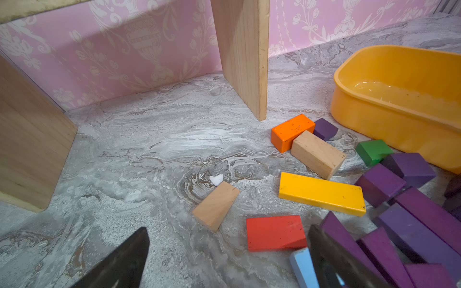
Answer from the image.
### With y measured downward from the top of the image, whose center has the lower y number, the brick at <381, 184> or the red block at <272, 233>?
the brick

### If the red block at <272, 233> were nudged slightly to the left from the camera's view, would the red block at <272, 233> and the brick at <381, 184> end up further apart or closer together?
further apart

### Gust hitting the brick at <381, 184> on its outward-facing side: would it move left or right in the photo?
left

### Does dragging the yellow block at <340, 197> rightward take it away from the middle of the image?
yes

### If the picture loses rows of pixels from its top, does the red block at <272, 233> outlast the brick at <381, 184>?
yes

